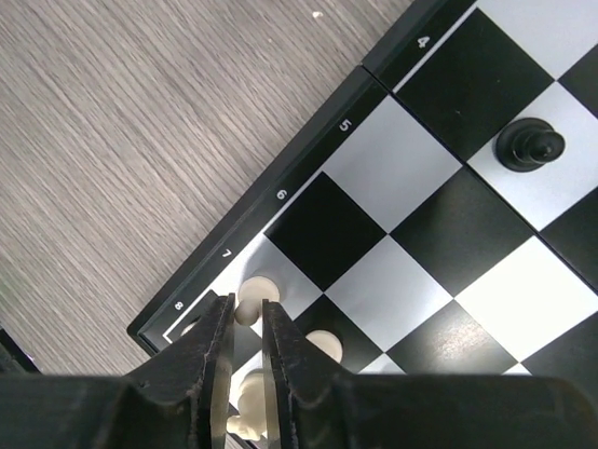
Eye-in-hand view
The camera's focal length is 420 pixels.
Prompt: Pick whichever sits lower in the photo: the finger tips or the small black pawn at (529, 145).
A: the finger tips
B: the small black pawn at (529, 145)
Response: A

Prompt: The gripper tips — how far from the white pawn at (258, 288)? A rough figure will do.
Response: 1 cm

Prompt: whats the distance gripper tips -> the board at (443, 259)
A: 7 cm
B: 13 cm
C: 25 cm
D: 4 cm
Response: A

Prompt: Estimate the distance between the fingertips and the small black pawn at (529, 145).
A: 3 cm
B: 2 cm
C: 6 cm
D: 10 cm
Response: D

